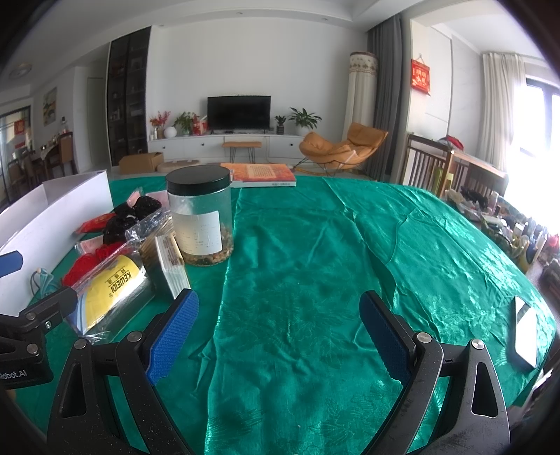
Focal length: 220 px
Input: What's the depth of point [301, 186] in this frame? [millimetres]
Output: 608 mm from the camera.
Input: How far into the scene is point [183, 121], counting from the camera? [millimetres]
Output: 2828 mm from the camera.
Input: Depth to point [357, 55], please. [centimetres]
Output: About 217.4 cm from the camera.
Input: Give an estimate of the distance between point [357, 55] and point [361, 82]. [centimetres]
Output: About 47.3 cm apart.
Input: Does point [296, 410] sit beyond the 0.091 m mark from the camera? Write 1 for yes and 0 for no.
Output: 1
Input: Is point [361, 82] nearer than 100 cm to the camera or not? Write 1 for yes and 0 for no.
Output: 0
